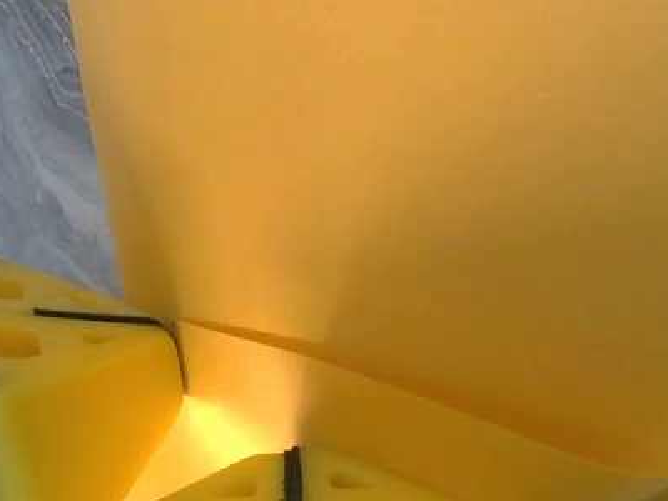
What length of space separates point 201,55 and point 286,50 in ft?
0.05

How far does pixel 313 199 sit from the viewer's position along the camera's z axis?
0.271ft

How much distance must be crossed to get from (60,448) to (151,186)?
0.04m

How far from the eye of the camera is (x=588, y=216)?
6.2cm

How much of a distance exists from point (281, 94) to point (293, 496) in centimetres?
4.8

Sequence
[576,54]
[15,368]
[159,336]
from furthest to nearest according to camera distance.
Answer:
1. [159,336]
2. [15,368]
3. [576,54]

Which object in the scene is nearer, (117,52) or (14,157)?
(117,52)

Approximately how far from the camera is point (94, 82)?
4.16 inches

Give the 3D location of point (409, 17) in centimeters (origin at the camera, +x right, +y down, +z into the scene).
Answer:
(0.8, -2.4, 6.8)

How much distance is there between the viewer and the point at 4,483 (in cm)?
7.6

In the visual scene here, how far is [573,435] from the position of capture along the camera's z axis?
0.223 feet

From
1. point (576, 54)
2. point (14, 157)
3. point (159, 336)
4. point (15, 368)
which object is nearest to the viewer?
point (576, 54)

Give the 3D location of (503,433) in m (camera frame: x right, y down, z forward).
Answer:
(0.018, 0.020, 0.073)

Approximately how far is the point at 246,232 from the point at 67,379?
3.1cm

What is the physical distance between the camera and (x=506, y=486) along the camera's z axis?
0.244 ft

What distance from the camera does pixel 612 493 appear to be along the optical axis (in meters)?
0.07

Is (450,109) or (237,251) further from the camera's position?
(237,251)

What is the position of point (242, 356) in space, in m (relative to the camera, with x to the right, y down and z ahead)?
(-0.014, 0.016, 0.098)

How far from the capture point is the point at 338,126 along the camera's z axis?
0.08 metres

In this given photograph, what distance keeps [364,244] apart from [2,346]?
53mm

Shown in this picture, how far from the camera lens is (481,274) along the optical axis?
0.07 metres

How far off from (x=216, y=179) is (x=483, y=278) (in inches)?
1.65

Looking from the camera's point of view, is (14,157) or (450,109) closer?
(450,109)
